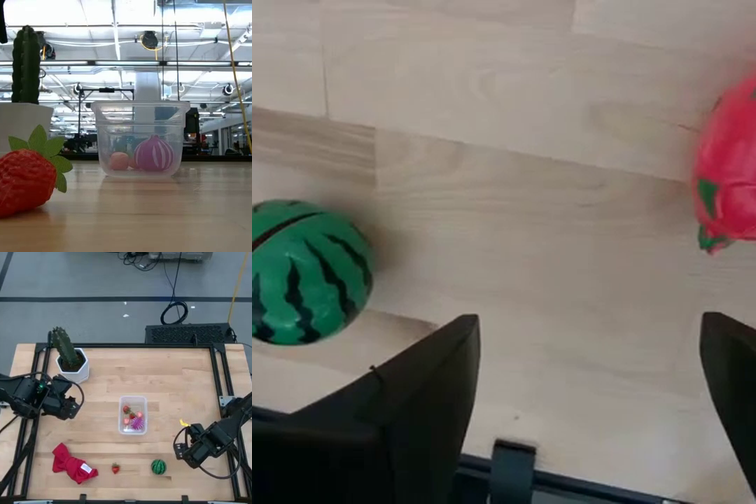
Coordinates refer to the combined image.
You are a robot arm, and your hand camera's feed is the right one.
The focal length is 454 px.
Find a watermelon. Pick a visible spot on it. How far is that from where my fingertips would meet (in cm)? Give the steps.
Where the fingertips would meet: at (588, 331), depth ≈ 10.9 cm
Watermelon: at (287, 271), depth ≈ 16.5 cm
Ahead = object depth − fingertip depth = 16.5 − 10.9 = 5.6 cm
Right of the fingertips ≈ -10.5 cm
Down from the fingertips ≈ -1.2 cm
Distance = √(ahead² + right² + down²) = √(5.6² + (-10.5)² + (-1.2)²) = 12.0 cm
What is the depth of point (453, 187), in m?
0.20
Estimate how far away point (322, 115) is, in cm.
19.2
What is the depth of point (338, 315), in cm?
18.0
